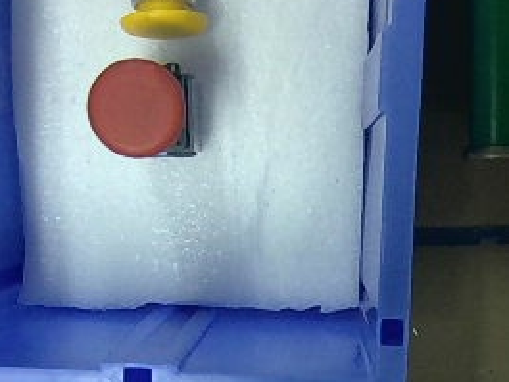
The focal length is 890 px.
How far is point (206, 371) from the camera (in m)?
0.34
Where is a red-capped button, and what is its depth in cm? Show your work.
Pixel: (139, 106)
Edge pixels: (137, 58), (137, 156)
Apparent size = 156 − 58 = 98 px
True size ≈ 3.8 cm
Depth = focal length × true size ÷ apparent size = 890 × 3.8 ÷ 98 = 34.5 cm
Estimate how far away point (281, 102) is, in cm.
42.1
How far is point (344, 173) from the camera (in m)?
0.42
